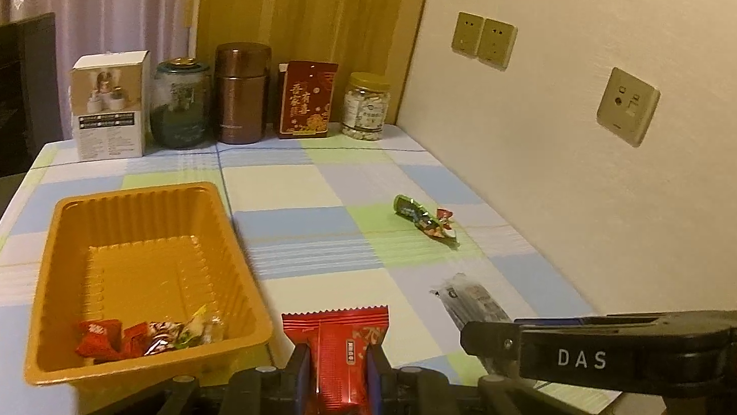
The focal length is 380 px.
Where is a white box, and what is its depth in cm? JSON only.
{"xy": [110, 107], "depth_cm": 52.9}
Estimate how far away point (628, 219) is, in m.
0.42
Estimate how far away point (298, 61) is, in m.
0.65
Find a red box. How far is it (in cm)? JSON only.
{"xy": [307, 99], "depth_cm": 71.0}
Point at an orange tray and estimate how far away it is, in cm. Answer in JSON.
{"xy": [138, 195], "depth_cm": 41.7}
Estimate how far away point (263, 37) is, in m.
0.67
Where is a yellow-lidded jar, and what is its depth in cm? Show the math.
Location: (368, 107)
Opposite edges: (343, 102), (387, 111)
Apparent span = sqrt((387 - 343)^2 + (111 - 102)^2) = 45 px
Real span: about 9.6 cm
Distance from the camera = focal length * real span / apparent span = 380 * 9.6 / 45 = 81.1 cm
